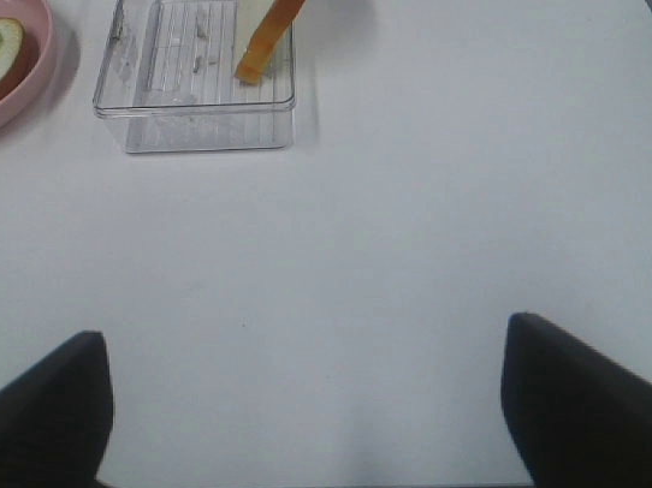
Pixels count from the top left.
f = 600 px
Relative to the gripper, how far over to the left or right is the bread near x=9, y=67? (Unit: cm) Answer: Left 20.5 centimeters
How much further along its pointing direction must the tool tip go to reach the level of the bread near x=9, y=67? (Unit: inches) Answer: 14.2 inches
